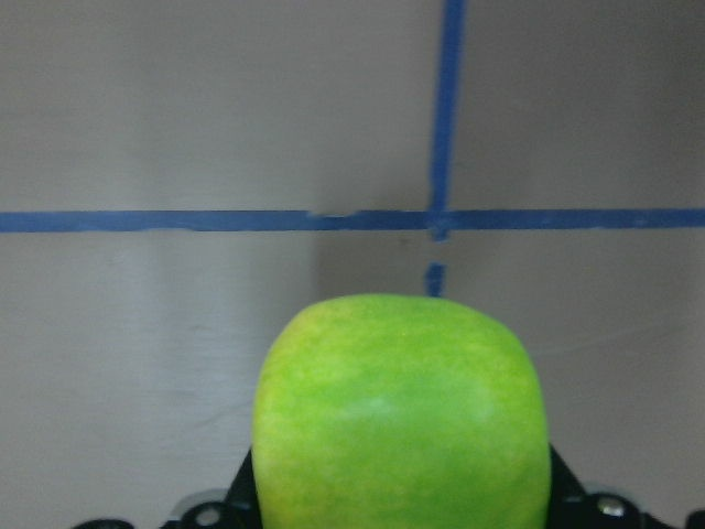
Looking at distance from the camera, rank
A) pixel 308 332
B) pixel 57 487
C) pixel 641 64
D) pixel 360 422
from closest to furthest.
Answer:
pixel 360 422, pixel 308 332, pixel 641 64, pixel 57 487

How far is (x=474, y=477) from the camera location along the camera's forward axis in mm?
116

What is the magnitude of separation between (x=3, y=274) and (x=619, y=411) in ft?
1.093

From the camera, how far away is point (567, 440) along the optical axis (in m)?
0.289

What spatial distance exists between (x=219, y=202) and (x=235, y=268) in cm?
3.4

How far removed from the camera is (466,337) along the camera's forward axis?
13.7 centimetres

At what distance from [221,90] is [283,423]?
170 millimetres

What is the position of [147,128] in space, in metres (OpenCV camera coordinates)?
(-0.097, -0.065, 0.239)

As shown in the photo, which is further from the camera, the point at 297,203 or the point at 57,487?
the point at 57,487

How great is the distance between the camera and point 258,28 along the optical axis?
0.230 m

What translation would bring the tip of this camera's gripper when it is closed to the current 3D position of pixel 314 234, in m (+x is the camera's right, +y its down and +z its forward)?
(-0.033, -0.074, 0.094)

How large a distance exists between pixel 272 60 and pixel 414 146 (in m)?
0.077

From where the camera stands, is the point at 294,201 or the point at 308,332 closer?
the point at 308,332

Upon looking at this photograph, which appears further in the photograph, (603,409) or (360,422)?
(603,409)

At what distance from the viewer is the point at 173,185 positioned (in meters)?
0.245

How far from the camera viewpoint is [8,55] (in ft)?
0.749

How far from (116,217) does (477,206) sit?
0.177 metres

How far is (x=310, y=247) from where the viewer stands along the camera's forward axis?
10.07 inches

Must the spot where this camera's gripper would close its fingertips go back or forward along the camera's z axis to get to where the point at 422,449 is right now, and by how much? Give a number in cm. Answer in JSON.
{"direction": "back", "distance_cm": 4.2}

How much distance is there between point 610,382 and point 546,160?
0.129m

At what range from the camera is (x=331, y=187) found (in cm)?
24.9

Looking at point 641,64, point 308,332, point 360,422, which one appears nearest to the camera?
point 360,422

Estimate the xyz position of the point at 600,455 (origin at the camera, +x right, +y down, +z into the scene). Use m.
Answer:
(0.141, 0.109, 0.293)

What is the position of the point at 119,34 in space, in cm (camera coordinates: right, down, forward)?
(-10.6, -10.4, 22.8)

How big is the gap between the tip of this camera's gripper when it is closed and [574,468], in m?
0.185

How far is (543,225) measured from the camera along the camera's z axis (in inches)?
10.19

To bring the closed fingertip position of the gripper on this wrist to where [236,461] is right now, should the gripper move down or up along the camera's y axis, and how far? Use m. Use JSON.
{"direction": "down", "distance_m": 0.050}
